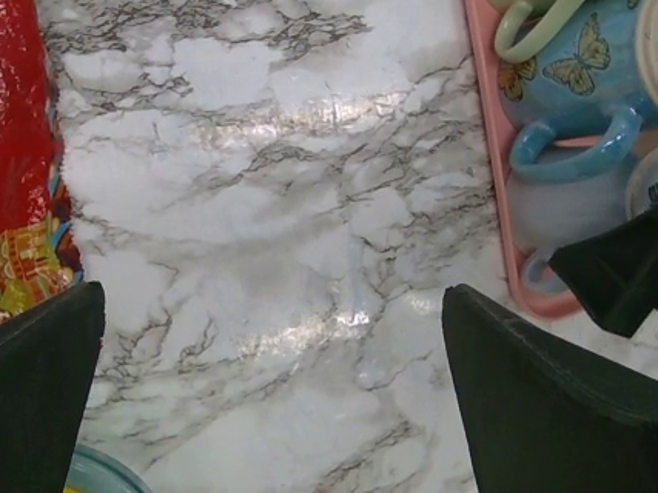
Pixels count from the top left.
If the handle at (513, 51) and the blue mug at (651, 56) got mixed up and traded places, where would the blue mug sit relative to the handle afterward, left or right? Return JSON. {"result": "left"}
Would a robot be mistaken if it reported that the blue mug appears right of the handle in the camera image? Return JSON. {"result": "no"}
